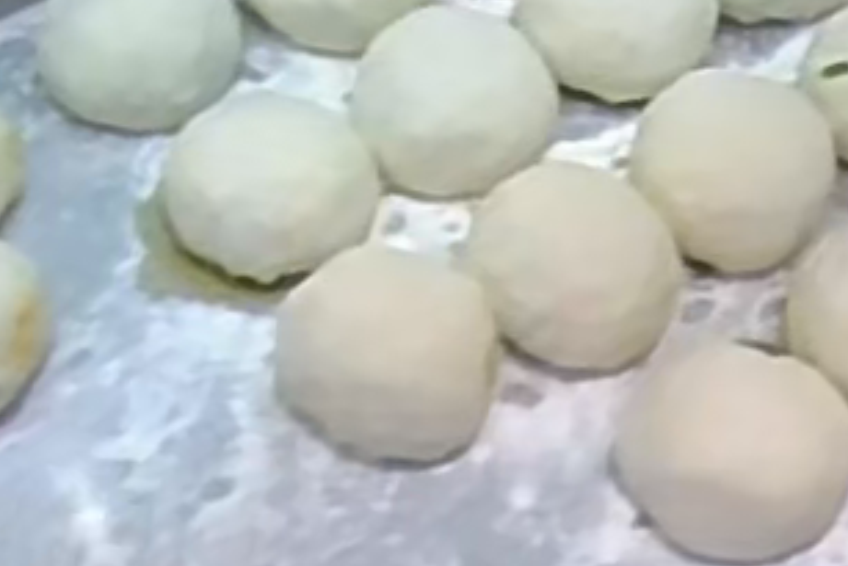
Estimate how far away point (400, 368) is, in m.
0.529
